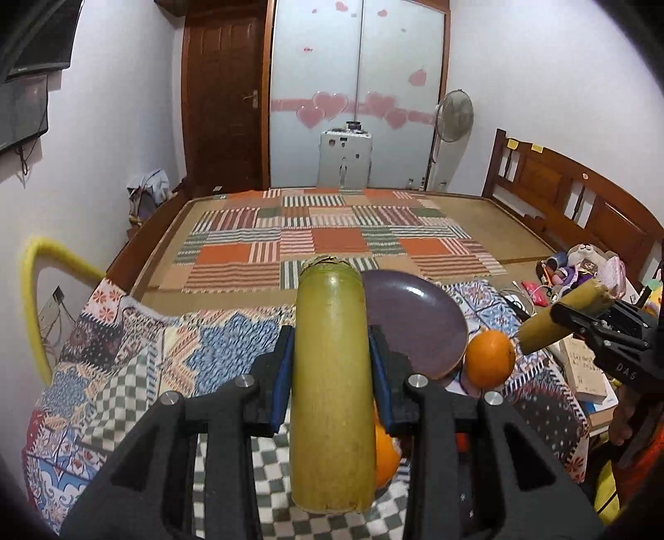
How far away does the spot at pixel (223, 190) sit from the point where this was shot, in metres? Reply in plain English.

2.50 m, roughly.

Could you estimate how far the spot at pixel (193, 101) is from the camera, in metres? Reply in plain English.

Roughly 1.88 m from the viewpoint.

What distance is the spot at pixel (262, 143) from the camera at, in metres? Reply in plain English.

1.77 m from the camera.

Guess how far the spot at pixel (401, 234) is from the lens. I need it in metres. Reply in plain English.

That's 0.94 m.

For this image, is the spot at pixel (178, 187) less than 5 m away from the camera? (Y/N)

Y

